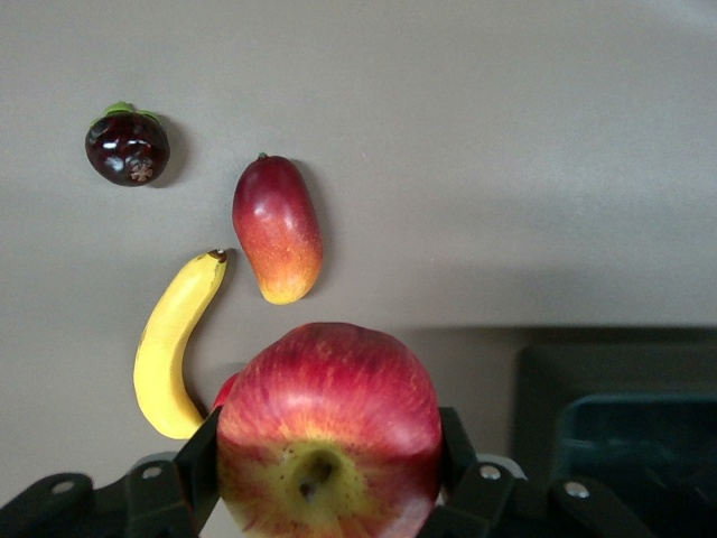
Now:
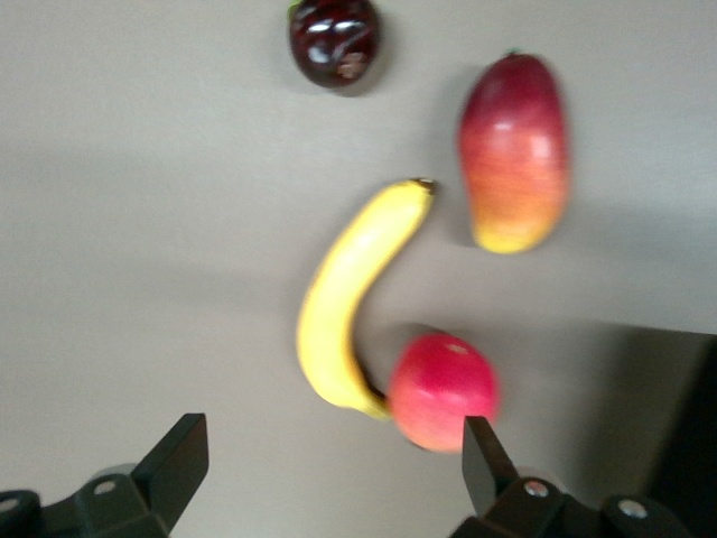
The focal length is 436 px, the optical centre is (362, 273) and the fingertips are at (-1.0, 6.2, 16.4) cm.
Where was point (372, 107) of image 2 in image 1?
[176, 194]
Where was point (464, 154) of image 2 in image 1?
[238, 231]
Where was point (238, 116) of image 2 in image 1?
[66, 207]
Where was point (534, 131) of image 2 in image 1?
[283, 212]
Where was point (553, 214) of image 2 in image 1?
[310, 272]
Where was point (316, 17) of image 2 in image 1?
[108, 137]
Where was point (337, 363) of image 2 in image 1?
[169, 404]
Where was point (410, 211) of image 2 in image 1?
[208, 277]
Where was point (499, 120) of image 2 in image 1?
[257, 206]
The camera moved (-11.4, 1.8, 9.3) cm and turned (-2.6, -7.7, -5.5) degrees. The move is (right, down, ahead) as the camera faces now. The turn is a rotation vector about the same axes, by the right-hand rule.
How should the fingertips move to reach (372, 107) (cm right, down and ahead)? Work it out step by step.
In image 1: (176, 194)
Lens distortion: small
With the camera's turn undone = (176, 194) rotated by (2.6, 7.7, 5.5) degrees = (249, 163)
Parallax in x = 249 − 372 = -123 px
Pixels from centre = 249 − 362 = -113 px
Depth = (focal length × move right − pixels from centre × move ahead) / parallax = (436 × (-11.4) − (-113) × 9.3) / (-123) = (-4970.4 − (-1050.9)) / (-123) = -3919.5 / (-123) = 31.9 cm
Right of the camera ≈ 0.8 cm
Down from the camera ≈ -12.3 cm
From the fingertips = (right, down, depth) − fingertips = (0.8, -12.3, 31.9) − (-1.0, 6.2, 16.4) = (1.8, -18.5, 15.5) cm
Between the fingers? no
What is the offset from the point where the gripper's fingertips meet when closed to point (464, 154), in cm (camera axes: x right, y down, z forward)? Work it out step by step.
In image 1: (238, 231)
Lens distortion: small
With the camera's turn undone = (238, 231) rotated by (2.6, 7.7, 5.5) degrees = (304, 204)
Parallax in x = 304 − 464 = -160 px
Pixels from centre = 304 − 362 = -58 px
Depth = (focal length × move right − pixels from centre × move ahead) / parallax = (436 × (-11.4) − (-58) × 9.3) / (-160) = (-4970.4 − (-539.4)) / (-160) = -4431 / (-160) = 27.7 cm
Right of the camera = (x − centre x) × depth / focal length = (464 − 362) × 27.7 / 436 = 6.5 cm
Down from the camera = (y − centre y) × depth / focal length = (154 − 273) × 27.7 / 436 = -7.6 cm
From the fingertips = (right, down, depth) − fingertips = (6.5, -7.6, 27.7) − (-1.0, 6.2, 16.4) = (7.5, -13.8, 11.3) cm
Between the fingers? no
